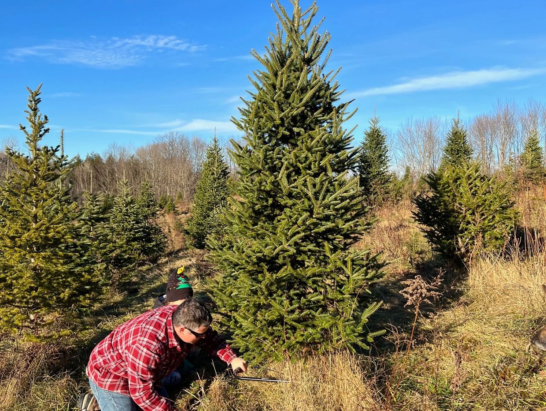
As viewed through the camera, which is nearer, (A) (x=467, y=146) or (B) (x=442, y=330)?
(B) (x=442, y=330)

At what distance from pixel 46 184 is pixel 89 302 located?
250 centimetres

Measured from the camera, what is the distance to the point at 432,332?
4410mm

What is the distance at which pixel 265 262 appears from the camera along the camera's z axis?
146 inches

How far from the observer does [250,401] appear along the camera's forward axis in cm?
304

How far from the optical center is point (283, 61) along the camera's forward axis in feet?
14.3

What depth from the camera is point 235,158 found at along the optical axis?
13.2 ft

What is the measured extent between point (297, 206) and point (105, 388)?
2429 millimetres

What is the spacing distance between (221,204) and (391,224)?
6982mm

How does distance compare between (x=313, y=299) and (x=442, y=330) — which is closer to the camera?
(x=313, y=299)

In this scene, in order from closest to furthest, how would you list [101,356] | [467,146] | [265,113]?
1. [101,356]
2. [265,113]
3. [467,146]

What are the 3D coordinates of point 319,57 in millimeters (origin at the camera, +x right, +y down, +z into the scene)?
(620, -1971, 4359)

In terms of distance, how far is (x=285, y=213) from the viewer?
3.72 m

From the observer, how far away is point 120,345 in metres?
2.56

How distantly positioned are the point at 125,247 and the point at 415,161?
134ft

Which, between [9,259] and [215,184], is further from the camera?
[215,184]

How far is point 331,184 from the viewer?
153 inches

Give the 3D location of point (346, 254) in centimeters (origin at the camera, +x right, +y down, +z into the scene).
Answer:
(83, 55, 368)

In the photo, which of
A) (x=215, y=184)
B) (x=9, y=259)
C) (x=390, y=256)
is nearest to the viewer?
(x=9, y=259)

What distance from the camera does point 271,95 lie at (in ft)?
13.4

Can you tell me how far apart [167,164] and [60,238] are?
5314 centimetres

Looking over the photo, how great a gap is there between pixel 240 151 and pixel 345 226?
1.60 meters

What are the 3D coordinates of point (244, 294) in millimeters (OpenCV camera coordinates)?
(-317, 974, 3588)
